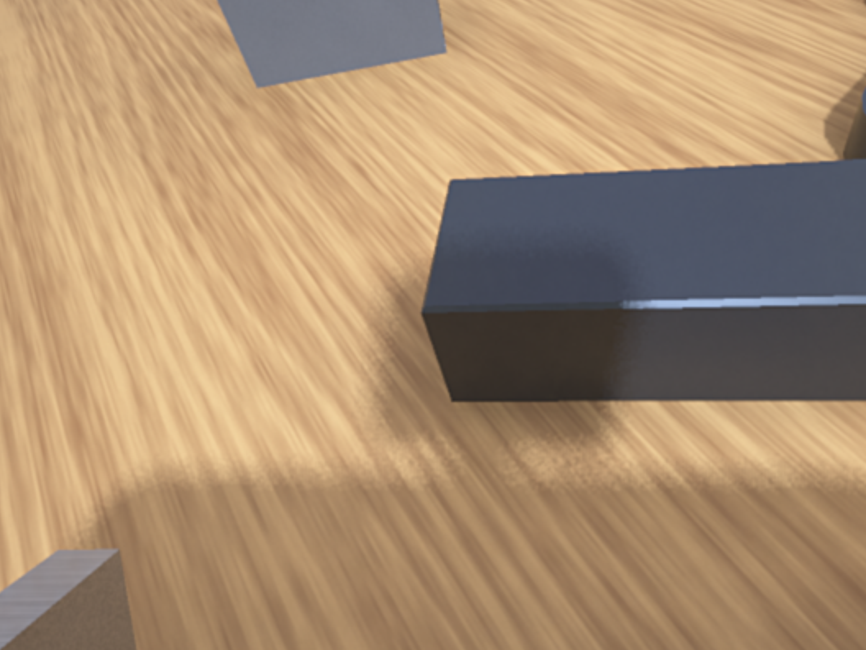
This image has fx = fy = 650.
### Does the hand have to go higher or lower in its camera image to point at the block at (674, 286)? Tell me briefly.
Needs to go up.

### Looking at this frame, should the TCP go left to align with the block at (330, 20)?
yes

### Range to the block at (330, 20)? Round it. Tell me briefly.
Close to 22cm.

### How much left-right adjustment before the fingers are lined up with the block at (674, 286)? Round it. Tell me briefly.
3cm right, more or less.

